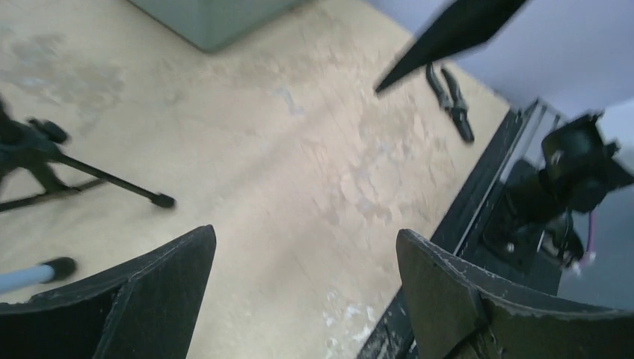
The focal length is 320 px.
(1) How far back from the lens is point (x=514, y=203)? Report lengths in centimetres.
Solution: 44.3
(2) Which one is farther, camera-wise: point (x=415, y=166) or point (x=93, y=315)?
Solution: point (x=415, y=166)
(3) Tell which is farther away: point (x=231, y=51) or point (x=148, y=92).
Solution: point (x=231, y=51)
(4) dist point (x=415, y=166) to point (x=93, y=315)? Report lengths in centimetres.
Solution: 43.0
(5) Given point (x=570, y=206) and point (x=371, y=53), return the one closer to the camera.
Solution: point (x=570, y=206)
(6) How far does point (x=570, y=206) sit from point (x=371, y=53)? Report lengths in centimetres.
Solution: 38.3
